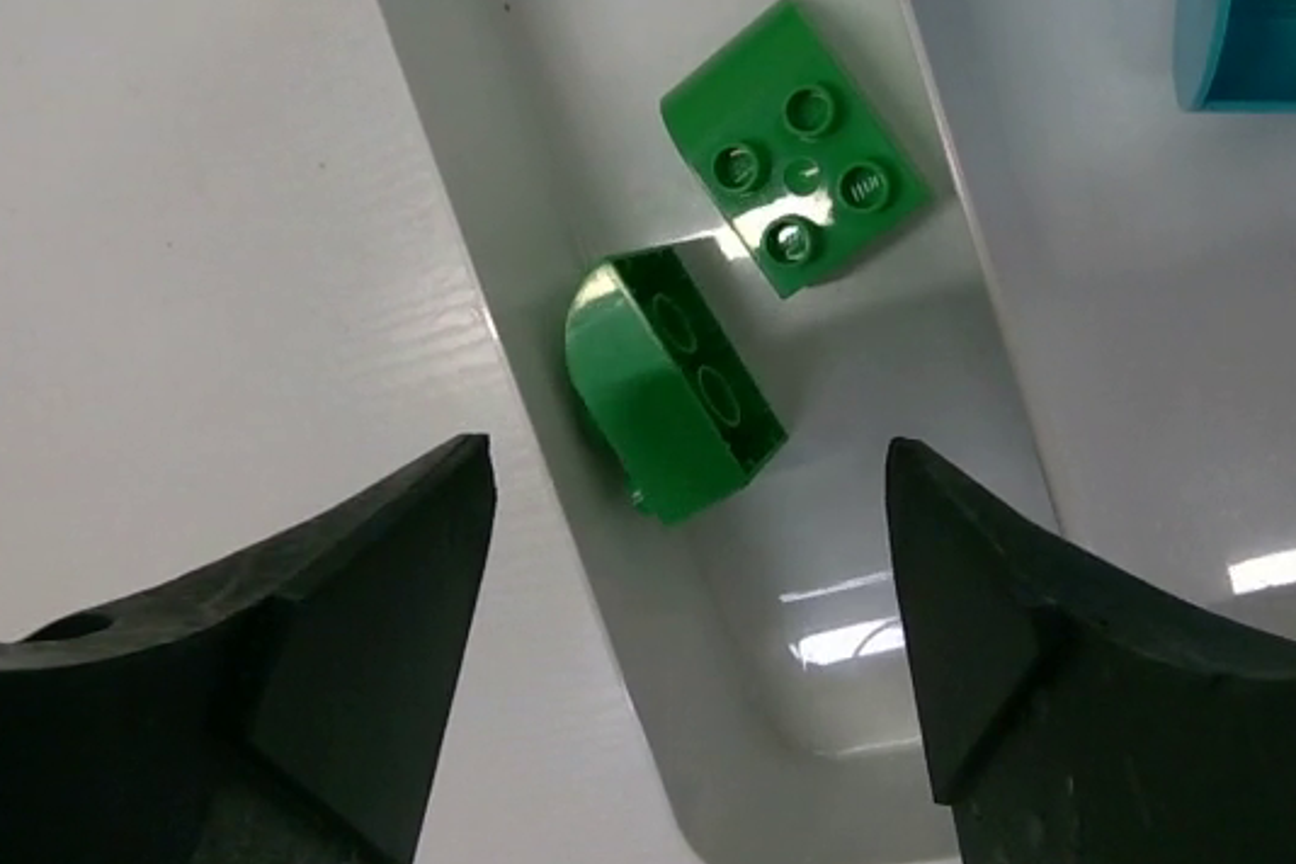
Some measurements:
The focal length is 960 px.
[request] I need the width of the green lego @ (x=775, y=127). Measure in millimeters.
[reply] 31 millimeters
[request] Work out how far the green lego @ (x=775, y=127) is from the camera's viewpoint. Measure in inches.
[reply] 6.6 inches
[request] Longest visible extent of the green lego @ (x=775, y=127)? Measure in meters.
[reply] 0.044 meters
